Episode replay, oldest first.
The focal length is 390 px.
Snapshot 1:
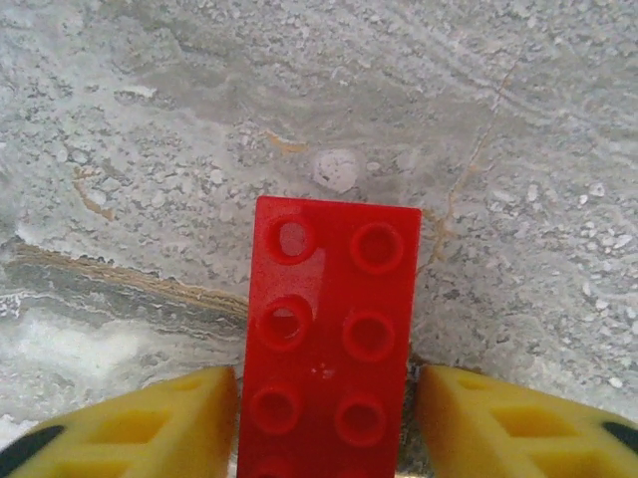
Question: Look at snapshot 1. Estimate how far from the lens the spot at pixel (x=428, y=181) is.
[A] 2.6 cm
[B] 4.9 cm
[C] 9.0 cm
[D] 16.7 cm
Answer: [C]

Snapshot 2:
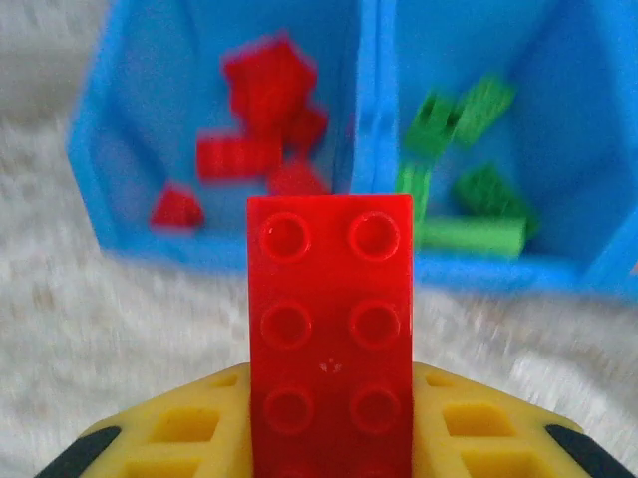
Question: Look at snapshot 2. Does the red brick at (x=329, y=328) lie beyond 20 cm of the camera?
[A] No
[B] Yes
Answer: [A]

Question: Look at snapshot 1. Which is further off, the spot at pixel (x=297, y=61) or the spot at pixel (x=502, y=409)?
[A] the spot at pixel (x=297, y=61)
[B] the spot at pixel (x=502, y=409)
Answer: [A]

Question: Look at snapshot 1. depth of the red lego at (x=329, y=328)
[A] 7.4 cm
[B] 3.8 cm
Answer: [A]

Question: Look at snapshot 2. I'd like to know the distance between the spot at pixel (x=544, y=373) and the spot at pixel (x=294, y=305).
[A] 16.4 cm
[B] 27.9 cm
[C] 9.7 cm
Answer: [B]

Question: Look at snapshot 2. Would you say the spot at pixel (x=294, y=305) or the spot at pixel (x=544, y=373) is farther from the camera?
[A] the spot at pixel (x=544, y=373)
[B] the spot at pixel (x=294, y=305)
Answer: [A]

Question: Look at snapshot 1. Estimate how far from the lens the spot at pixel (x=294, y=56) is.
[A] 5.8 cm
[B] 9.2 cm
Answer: [B]

